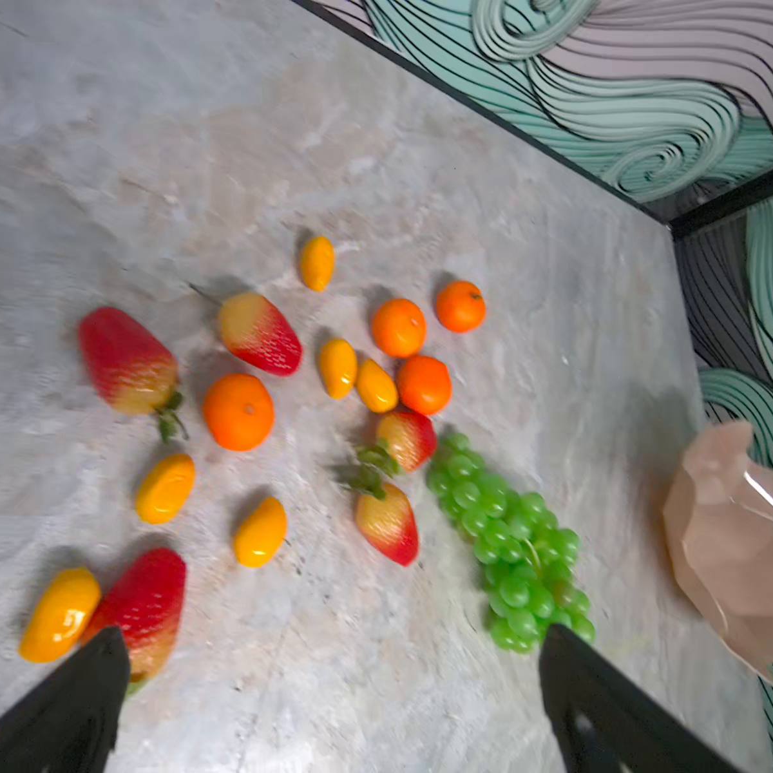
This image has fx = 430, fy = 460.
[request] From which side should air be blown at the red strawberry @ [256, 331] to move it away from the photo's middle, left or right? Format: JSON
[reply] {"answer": "right"}
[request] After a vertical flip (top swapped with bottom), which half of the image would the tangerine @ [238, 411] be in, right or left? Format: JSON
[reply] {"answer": "left"}
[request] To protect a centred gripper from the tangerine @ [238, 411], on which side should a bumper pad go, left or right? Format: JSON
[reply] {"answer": "left"}
